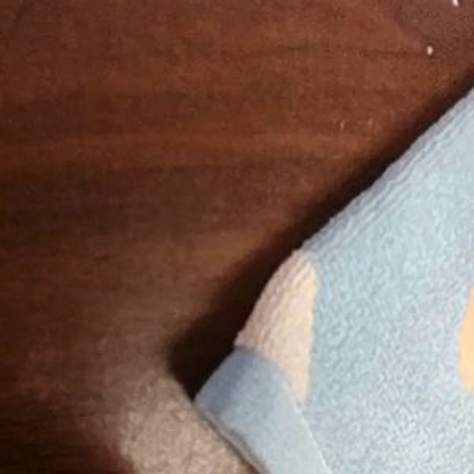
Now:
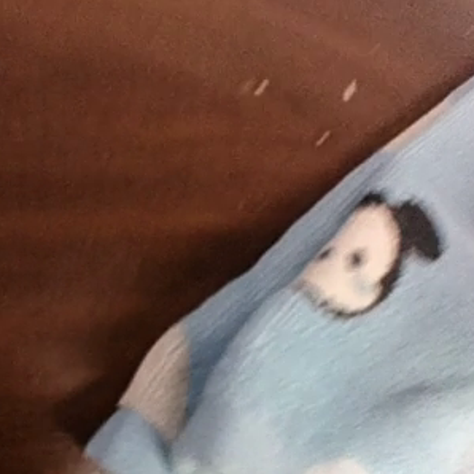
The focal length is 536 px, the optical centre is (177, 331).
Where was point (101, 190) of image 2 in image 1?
[176, 107]
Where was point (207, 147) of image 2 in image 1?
[302, 56]
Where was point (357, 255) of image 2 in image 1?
moved
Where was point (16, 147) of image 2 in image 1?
[69, 58]
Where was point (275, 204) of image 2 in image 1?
[381, 126]
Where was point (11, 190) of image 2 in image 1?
[66, 110]
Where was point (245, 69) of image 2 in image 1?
out of view
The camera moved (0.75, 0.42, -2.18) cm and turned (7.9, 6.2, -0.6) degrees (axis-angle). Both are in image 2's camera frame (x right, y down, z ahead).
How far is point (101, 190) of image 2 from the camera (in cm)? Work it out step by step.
Match in image 1: (176, 107)
Lens distortion: too large to triangulate
Depth by eye: about 12.1 cm
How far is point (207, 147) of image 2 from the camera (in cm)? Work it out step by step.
Match in image 1: (302, 56)
Lens distortion: too large to triangulate
Depth by eye: about 13.1 cm
